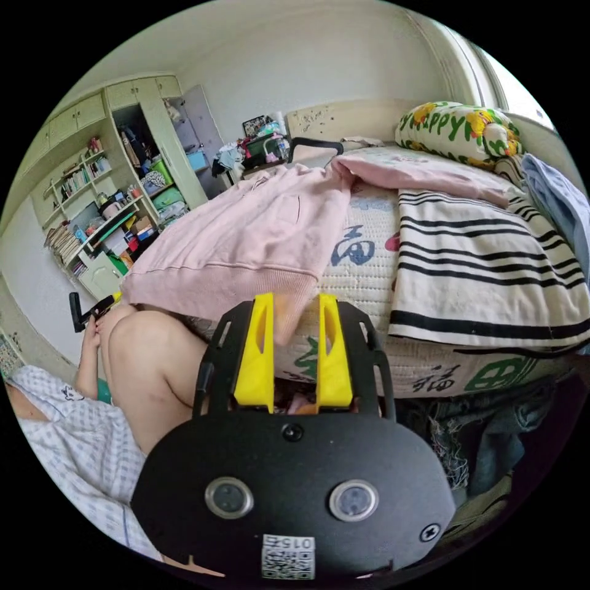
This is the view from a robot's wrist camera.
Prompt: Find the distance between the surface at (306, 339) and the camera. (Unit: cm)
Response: 18.7 cm

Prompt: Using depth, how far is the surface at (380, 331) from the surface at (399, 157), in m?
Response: 0.952 m

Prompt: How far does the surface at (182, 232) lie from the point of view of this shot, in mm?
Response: 382 mm

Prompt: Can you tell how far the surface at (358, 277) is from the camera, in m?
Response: 0.177 m

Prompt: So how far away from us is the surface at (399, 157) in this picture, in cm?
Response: 59.4 cm

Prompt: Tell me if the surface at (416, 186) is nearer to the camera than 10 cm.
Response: no

